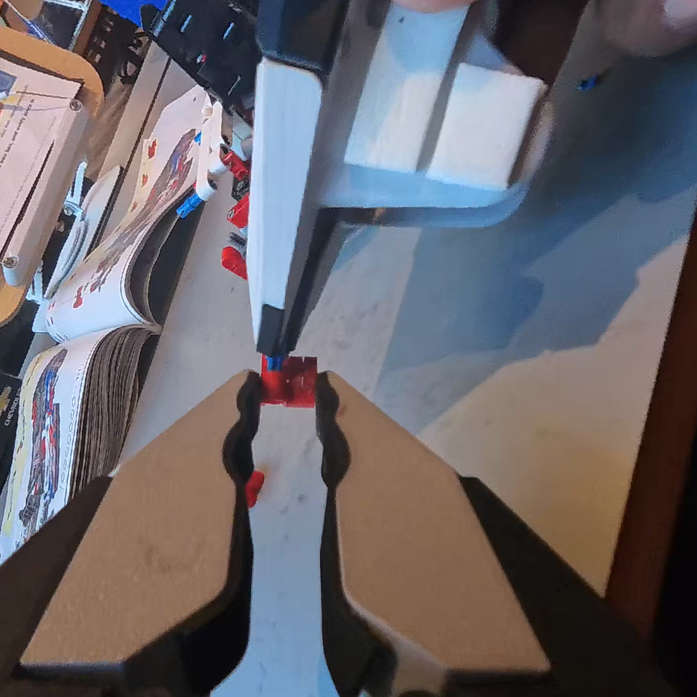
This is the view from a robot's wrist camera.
| estimated depth of the spot at (627,292) | 136 millimetres |
| camera range to the spot at (454,299) | 173 millimetres |
| the spot at (454,299) to the spot at (266,197) dist | 77 millimetres |
| the spot at (667,496) depth estimate | 115 millimetres |
| excess range of the spot at (290,504) relative to the spot at (576,372) | 47 millimetres |
| farther target (the spot at (404,582), the spot at (266,197)) | the spot at (266,197) |
| the spot at (627,292) / the spot at (667,496) distance | 49 millimetres |
| spatial distance the spot at (576,372) to the spot at (404,582) | 83 millimetres |
